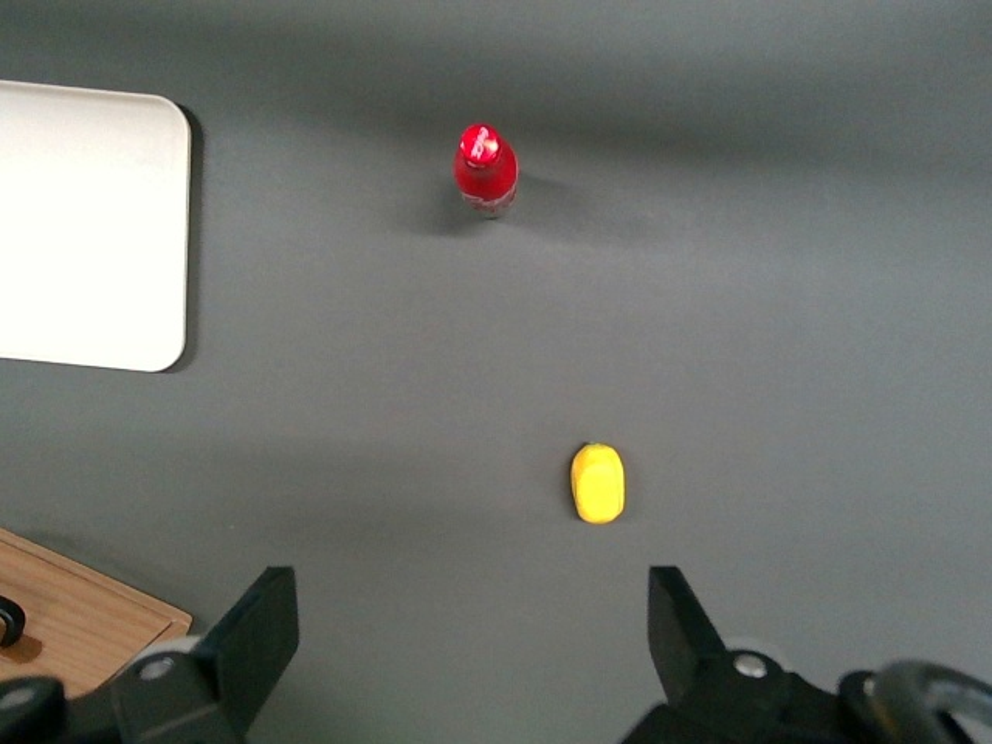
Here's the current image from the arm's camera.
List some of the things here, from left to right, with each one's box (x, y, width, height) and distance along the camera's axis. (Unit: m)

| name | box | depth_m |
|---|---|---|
| white tray | [0, 81, 191, 291] | 0.578 |
| wooden box | [0, 529, 192, 169] | 0.554 |
| red bottle | [453, 124, 66, 93] | 0.419 |
| yellow oval object | [570, 443, 55, 81] | 0.569 |

